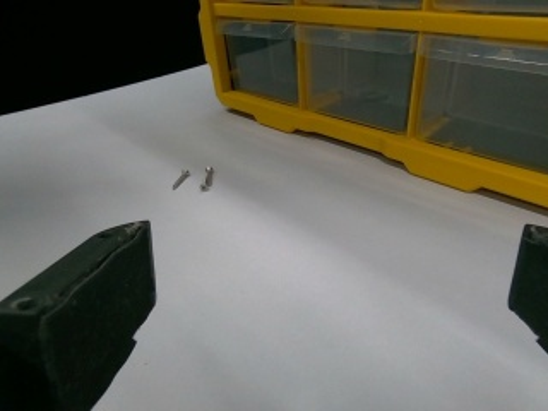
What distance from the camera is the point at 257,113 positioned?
41.4cm

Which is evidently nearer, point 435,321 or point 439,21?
point 435,321

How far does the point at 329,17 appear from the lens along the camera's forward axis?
11.77 inches

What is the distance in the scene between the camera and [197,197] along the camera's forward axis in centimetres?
30.2

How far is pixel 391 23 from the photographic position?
0.866ft

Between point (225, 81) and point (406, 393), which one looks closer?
point (406, 393)

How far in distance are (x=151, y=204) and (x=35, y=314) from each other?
254mm

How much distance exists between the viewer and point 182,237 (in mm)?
261

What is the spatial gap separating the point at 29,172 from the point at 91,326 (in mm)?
369

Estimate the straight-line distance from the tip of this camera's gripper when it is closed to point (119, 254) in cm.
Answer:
5.8

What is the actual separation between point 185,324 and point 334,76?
9.63 inches

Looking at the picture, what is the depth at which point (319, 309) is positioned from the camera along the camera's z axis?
19.5cm

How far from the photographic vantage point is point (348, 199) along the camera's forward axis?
0.910ft

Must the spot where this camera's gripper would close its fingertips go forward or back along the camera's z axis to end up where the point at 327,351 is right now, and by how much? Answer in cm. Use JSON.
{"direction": "forward", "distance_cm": 6.2}

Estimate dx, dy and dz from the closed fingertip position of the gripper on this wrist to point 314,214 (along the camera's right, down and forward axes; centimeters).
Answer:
(1.4, 0.0, 15.4)

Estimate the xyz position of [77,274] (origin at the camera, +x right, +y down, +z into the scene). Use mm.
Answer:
(-34, 12, 66)

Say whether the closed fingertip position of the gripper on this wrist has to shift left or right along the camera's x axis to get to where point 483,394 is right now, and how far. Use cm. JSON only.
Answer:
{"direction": "right", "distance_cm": 7.1}

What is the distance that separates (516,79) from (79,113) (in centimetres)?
50.1

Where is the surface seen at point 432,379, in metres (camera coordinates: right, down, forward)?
(0.068, 0.075, 0.156)

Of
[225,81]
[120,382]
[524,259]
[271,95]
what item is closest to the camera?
[524,259]

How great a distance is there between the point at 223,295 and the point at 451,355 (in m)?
0.120

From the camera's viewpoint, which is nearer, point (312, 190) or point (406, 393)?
point (406, 393)

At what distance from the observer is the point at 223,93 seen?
0.450m

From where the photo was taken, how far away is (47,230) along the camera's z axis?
285mm

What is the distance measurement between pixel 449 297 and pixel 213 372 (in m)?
0.125

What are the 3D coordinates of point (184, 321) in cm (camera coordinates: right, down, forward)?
(-4.7, 6.1, 19.9)

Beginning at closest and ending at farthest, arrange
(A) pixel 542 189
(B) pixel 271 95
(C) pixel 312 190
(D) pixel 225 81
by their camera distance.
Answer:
(A) pixel 542 189
(C) pixel 312 190
(B) pixel 271 95
(D) pixel 225 81
